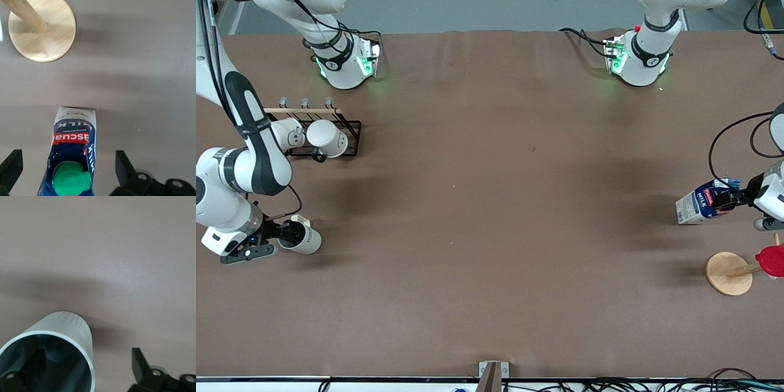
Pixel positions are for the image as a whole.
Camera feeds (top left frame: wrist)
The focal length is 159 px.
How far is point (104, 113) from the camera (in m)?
0.334
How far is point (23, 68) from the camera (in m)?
0.318
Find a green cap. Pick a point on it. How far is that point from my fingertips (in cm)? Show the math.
Where the fingertips would meet: at (68, 159), depth ≈ 16.4 cm
Green cap: at (69, 182), depth ≈ 14.2 cm
Ahead = object depth - fingertip depth = 14.2 - 16.4 = -2.2 cm
Right of the fingertips ≈ 0.2 cm
Down from the fingertips ≈ 1.3 cm
Straight-line distance = √(ahead² + right² + down²) = √((-2.2)² + 0.2² + 1.3²) = 2.6 cm
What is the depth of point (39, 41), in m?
0.297
